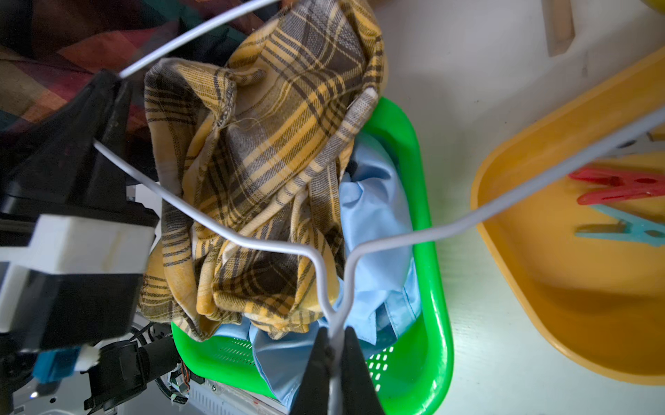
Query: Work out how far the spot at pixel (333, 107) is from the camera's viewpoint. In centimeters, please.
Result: approx. 15.9 cm
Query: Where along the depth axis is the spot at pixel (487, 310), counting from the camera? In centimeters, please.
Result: approx. 23.4 cm
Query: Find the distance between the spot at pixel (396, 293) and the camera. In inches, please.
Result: approx. 9.6 in
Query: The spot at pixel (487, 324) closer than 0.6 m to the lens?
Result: yep
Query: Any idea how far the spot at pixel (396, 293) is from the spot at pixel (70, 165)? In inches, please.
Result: approx. 10.4 in
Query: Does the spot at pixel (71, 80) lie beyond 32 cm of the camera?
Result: nope
